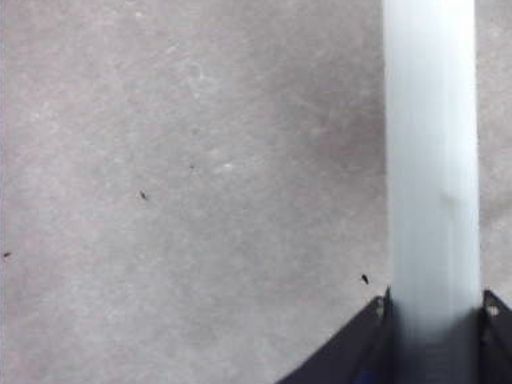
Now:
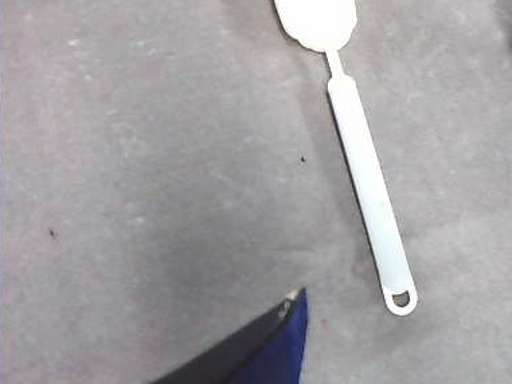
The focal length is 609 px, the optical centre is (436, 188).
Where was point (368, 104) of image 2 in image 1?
out of view
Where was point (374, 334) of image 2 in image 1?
[501, 254]
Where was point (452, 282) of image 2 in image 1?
out of view
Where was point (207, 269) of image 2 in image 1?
[308, 208]
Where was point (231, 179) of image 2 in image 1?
[312, 102]
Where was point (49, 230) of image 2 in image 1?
[140, 193]
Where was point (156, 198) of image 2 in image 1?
[239, 138]
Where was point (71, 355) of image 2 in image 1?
[193, 319]
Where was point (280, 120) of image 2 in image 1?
[351, 20]
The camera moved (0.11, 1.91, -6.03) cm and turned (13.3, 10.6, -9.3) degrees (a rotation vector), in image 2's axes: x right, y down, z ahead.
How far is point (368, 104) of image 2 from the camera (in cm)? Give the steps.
Same point in image 1: out of view, so can't triangulate
Depth ≈ 43.1 cm
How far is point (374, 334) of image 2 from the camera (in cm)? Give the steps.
Same point in image 1: (501, 254)
Lens distortion: small
Without the rotation = (501, 254) rotated by (-13.3, -10.6, 9.3) degrees = (364, 404)
Disparity in y = 404 − 334 = 70 px
Pixels from centre = 404 − 188 = 216 px
Depth = (focal length × move down − pixels from centre × move ahead) ÷ disparity = (609 × 1.91 − 216 × (-6.03)) ÷ 70 = (1163.19 − (-1302.48)) ÷ 70 = 2465.67 ÷ 70 = 35.2 cm
